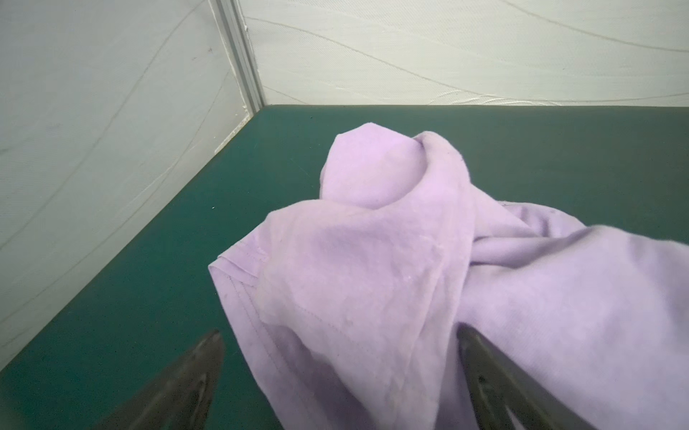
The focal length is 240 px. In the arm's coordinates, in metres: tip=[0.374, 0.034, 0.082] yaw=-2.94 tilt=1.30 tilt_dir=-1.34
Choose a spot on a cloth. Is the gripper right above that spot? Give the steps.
Cloth: pixel (577, 275)
Going straight down, the gripper lands at: (341, 357)
Gap right in the picture ≈ 0.100 m
Gap up in the picture ≈ 0.021 m
Picture right, in the arm's axes = (cos(yaw), sin(yaw)) = (cos(-2.94), sin(-2.94)) = (-0.980, -0.200)
Picture up, in the arm's axes = (-sin(yaw), cos(yaw)) = (0.200, -0.980)
Move = gap right · picture right + gap up · picture up = 0.100 · (-0.980, -0.200) + 0.021 · (0.200, -0.980) = (-0.094, -0.041) m
Goal = tip + move = (0.374, 0.034) + (-0.094, -0.041) = (0.280, -0.007) m
Distance to move = √((-0.094)² + (-0.041)²) = 0.103 m
Lined up (within 0.02 m)? 0.103 ≥ 0.02, so no
